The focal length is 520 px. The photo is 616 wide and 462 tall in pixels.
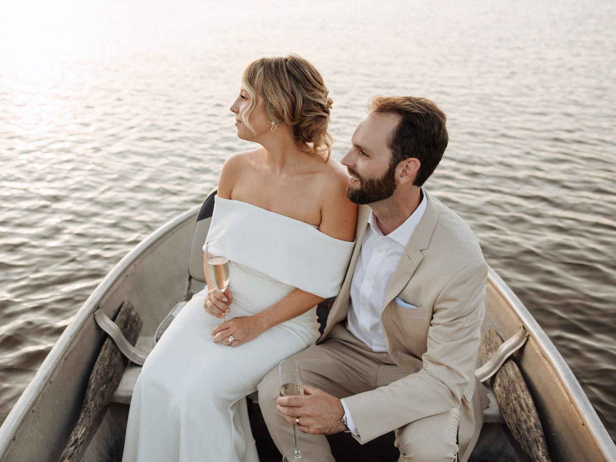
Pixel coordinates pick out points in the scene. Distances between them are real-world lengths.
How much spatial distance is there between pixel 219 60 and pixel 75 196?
31.8 feet

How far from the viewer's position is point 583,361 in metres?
4.24

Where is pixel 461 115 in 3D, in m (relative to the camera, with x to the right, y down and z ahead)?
(2.92, -2.20, 9.98)

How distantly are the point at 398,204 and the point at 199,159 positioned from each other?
686cm

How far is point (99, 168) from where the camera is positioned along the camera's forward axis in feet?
26.4

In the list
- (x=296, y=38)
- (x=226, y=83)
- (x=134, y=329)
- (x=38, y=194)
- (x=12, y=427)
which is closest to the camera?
(x=12, y=427)

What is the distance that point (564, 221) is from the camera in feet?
20.6

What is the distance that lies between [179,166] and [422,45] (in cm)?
1144

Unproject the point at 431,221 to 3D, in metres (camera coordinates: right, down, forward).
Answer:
(0.53, -0.04, 2.22)

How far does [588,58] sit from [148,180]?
12531mm

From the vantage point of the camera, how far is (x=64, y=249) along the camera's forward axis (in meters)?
5.76

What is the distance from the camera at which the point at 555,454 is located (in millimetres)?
2377

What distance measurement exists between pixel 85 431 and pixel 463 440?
68.1 inches

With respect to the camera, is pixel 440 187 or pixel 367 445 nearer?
pixel 367 445

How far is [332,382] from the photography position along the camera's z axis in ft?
7.86

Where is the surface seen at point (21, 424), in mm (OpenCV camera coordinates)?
(-1165, 787, 2087)

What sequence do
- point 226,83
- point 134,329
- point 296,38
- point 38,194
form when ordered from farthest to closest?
point 296,38 → point 226,83 → point 38,194 → point 134,329

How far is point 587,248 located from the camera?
5.77 m

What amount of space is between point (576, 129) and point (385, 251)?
823cm

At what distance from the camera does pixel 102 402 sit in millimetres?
2652

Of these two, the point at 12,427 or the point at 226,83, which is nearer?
the point at 12,427

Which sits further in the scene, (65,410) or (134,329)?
(134,329)

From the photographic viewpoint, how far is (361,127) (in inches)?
87.8
